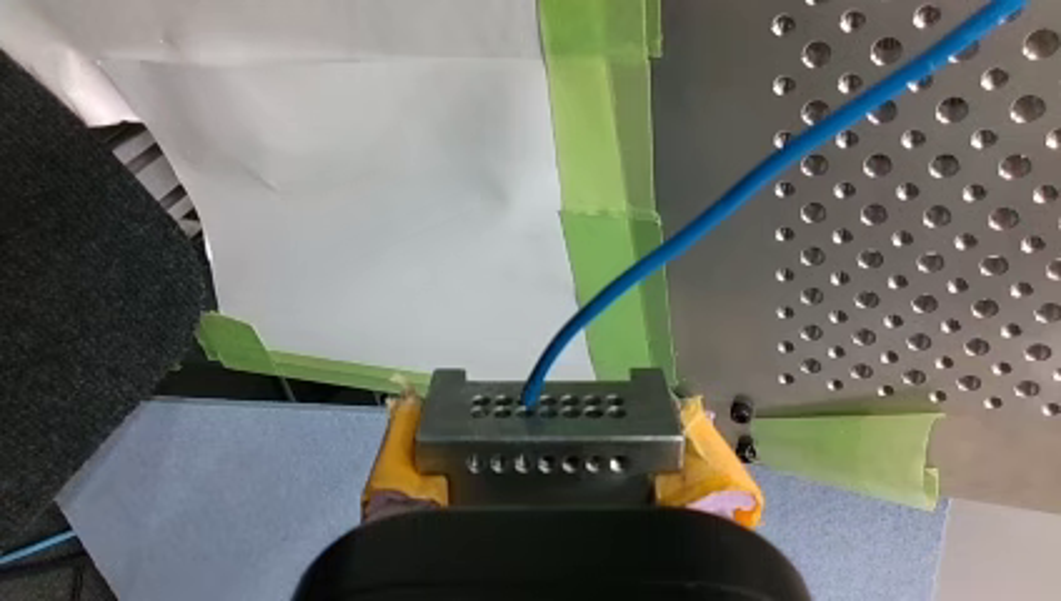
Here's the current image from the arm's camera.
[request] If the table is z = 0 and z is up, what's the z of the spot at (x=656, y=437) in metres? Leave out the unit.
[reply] 0.172
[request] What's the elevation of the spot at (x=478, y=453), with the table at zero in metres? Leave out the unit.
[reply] 0.184
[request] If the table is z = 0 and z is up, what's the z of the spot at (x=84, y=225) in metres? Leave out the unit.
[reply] 0.023
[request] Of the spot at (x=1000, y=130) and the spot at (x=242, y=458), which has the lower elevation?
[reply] spot at (x=1000, y=130)
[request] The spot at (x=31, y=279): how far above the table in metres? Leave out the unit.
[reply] 0.066
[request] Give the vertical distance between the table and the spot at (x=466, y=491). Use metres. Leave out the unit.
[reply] 0.188
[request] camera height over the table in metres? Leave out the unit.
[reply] 0.244
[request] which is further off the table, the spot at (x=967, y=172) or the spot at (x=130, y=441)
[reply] spot at (x=130, y=441)
